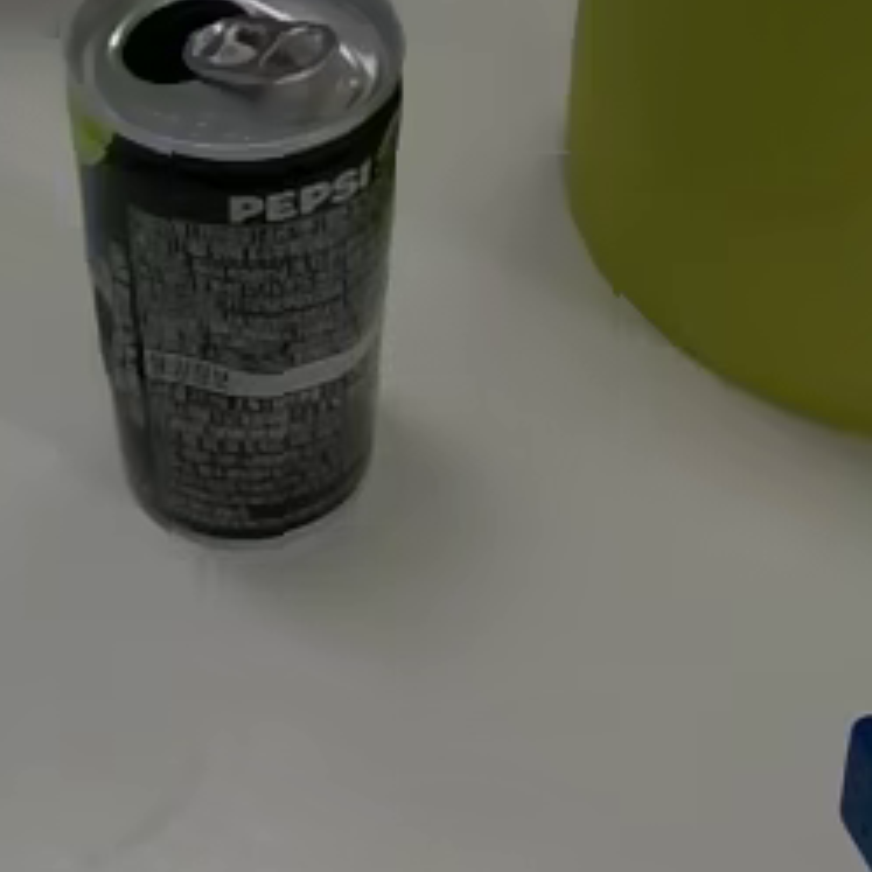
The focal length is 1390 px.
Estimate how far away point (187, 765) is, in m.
0.239
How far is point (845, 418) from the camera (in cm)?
29.3
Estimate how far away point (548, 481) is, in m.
0.284
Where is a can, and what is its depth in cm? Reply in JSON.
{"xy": [236, 159], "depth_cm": 19.6}
